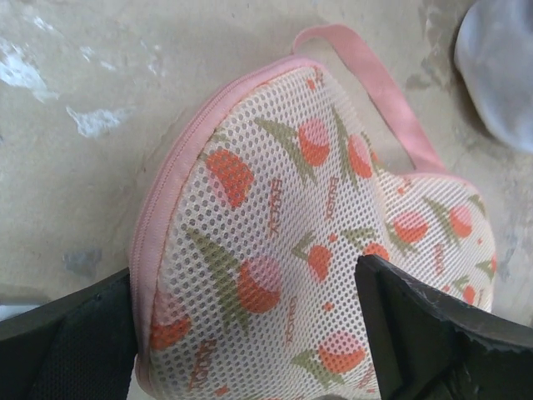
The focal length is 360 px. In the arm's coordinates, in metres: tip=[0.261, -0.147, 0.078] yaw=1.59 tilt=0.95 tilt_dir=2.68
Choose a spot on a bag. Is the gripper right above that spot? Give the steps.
Bag: at (276, 200)
Spot straight below the gripper: (261, 263)
Gap right in the picture: about 0.007 m
Gap up in the picture: about 0.026 m
Picture right, in the arm's axes = (cos(yaw), sin(yaw)) = (cos(1.59), sin(1.59)) = (-0.019, 1.000)
Picture up, in the arm's axes = (-sin(yaw), cos(yaw)) = (-1.000, -0.019)
Move = gap right * picture right + gap up * picture up = 0.007 * (-0.019, 1.000) + 0.026 * (-1.000, -0.019) = (-0.026, 0.007) m
Goal = tip + move = (0.261, -0.147) + (-0.026, 0.007) = (0.235, -0.140) m
Length of the move = sqrt((-0.026)^2 + 0.007^2) = 0.027 m
Lined up (within 0.02 m)? 0.027 >= 0.02, so no
